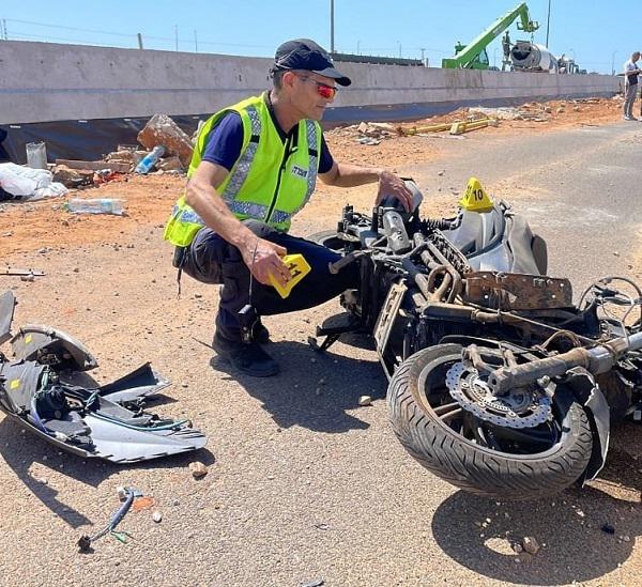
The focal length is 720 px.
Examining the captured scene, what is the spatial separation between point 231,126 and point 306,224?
4032mm

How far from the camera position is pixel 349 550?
2.54m

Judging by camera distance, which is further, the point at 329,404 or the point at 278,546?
the point at 329,404

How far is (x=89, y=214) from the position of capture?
8.07m

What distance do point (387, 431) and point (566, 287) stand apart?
1.04 m

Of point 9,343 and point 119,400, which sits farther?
point 9,343

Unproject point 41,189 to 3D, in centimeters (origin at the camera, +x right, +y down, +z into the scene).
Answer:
(-355, -132, 916)

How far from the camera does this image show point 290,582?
2.38 metres

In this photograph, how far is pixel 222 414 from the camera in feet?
11.5

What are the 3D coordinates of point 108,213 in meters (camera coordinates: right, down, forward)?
(-2.37, -0.90, 8.07)

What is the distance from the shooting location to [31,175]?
933cm

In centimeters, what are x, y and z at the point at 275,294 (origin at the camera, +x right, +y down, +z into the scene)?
(-25, 1, 404)

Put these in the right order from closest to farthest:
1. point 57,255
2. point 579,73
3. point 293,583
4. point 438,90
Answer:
point 293,583
point 57,255
point 438,90
point 579,73

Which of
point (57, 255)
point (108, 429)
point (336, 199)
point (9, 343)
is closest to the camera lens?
point (108, 429)

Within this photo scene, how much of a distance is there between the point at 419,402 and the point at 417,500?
1.37ft

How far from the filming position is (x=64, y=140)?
12.0m

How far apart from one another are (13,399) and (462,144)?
13529 millimetres

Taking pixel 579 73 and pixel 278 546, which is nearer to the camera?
pixel 278 546

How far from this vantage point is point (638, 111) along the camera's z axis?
1118 inches

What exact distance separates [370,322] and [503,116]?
20453 millimetres

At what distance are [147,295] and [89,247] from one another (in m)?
1.66

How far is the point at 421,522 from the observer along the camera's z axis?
8.87ft

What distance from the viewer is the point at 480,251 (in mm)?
3764
